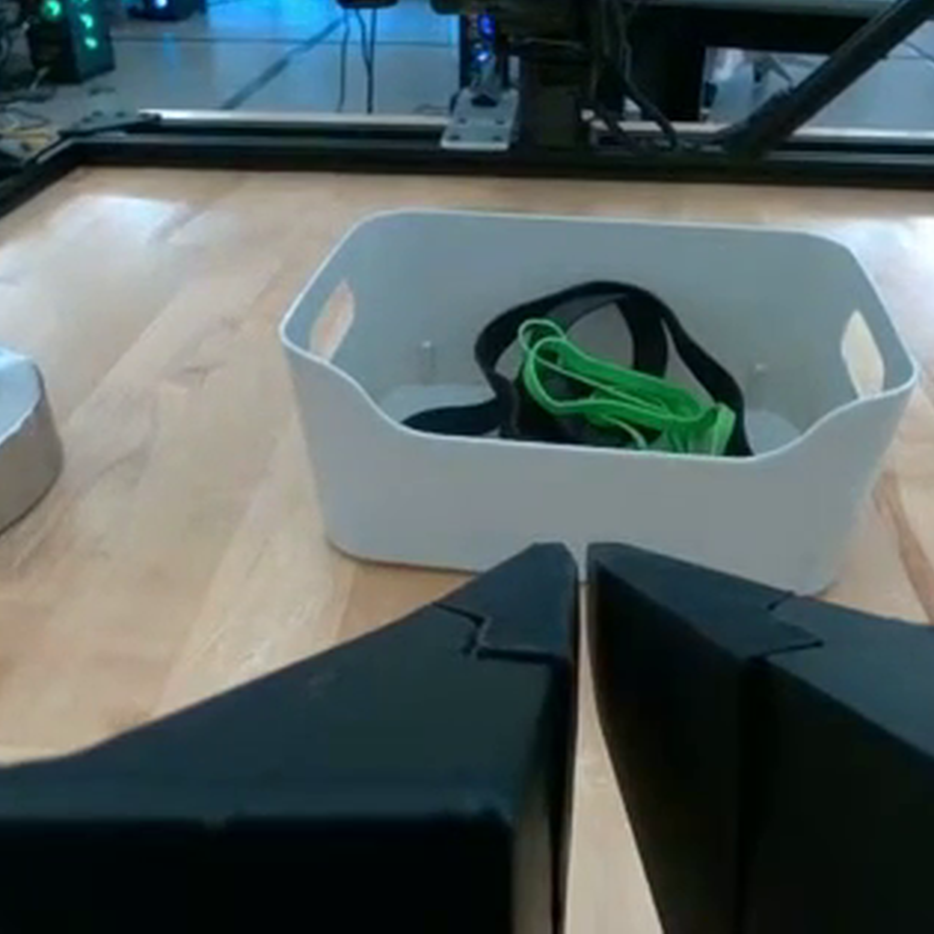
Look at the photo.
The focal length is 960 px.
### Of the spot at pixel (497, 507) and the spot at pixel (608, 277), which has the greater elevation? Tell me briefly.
It's the spot at pixel (608, 277).

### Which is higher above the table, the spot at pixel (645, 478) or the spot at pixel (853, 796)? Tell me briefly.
The spot at pixel (853, 796) is higher.

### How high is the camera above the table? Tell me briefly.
It's 8.6 inches up.

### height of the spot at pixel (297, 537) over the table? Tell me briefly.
Its height is 0.0 inches.

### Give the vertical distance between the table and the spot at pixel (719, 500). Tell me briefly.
It's 1.7 inches up.

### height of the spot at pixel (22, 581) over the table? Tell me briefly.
It's 0.0 inches up.

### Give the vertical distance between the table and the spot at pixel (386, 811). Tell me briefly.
Its height is 7.3 inches.

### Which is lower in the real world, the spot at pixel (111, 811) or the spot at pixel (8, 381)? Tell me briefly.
The spot at pixel (8, 381) is lower.

